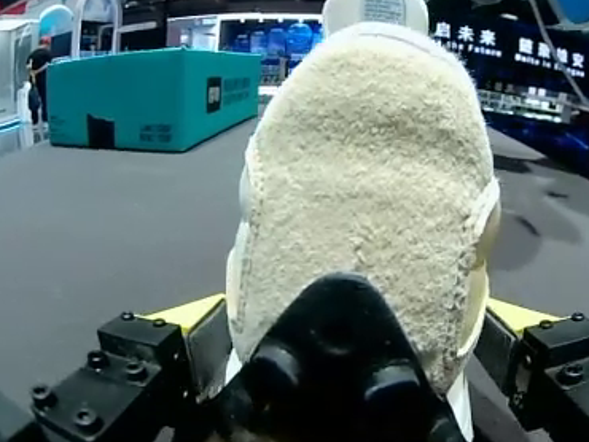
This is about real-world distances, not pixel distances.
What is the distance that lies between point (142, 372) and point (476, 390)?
12.2 cm

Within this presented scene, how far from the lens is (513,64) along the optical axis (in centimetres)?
209.3

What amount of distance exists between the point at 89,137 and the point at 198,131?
0.19 m

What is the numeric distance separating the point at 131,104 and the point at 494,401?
1.634ft

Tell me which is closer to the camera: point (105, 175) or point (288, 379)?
point (288, 379)

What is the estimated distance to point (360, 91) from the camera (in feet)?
0.17

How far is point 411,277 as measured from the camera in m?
0.05

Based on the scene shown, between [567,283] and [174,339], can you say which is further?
[567,283]

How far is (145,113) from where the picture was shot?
16.52 inches

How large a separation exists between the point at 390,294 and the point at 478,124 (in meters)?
0.04

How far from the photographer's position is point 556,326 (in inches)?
2.42

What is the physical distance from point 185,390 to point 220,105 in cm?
52.0

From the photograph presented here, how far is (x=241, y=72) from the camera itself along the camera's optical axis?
23.53 inches

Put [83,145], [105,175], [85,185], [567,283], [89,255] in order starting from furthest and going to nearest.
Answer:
[83,145] > [105,175] > [85,185] > [89,255] > [567,283]

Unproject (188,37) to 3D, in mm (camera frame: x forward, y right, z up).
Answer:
(4392, -1741, 2660)

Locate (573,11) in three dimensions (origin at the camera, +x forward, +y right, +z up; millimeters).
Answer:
(169, 230, 177)

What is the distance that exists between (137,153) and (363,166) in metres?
0.45

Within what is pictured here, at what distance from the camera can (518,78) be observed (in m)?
2.13

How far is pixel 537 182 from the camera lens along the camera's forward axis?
35.3 cm

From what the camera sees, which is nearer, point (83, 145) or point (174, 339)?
point (174, 339)

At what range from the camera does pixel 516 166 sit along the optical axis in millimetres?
422

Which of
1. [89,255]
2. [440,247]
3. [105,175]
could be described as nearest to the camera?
[440,247]

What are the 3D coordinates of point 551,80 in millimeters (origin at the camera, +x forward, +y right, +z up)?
(2059, 2146, 1179)
